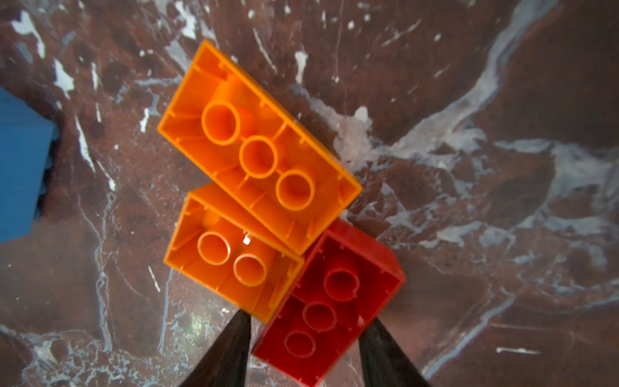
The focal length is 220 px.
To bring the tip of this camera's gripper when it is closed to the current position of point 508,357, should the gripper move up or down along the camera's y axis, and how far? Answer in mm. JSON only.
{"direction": "down", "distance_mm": 21}

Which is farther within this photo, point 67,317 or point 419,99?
point 67,317

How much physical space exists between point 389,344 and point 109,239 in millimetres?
143

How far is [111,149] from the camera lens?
4.09 inches

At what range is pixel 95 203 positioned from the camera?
0.11 m

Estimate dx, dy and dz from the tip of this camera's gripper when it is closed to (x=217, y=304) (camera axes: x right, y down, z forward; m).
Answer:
(-0.044, 0.005, 0.025)

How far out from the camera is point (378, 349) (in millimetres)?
70

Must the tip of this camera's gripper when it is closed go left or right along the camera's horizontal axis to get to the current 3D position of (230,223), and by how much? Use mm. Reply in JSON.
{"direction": "left", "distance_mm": 25}

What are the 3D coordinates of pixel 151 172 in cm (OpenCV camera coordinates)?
(-7.2, -1.0, 10.4)

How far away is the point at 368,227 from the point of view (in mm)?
96

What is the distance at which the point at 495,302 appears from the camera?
96 millimetres

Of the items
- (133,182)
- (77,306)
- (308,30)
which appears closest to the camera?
(308,30)

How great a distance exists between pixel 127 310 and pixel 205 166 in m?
0.12

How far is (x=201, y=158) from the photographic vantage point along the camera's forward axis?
0.238ft

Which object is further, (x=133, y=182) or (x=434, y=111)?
(x=133, y=182)

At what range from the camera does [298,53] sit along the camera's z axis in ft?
0.27

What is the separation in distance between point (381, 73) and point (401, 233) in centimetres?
6.1

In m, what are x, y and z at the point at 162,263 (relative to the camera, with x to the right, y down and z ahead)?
(-0.075, 0.034, 0.117)

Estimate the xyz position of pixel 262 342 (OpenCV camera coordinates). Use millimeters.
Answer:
(-15, 54, 86)

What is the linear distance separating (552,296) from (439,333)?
4.7 centimetres

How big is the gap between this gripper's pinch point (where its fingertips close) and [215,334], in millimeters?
62

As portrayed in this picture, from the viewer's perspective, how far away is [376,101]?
0.271ft

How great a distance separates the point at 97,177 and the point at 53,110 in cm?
3.4

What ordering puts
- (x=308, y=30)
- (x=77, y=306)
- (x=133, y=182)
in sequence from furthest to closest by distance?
(x=77, y=306), (x=133, y=182), (x=308, y=30)

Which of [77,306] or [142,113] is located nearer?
[142,113]

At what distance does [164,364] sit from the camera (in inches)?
5.42
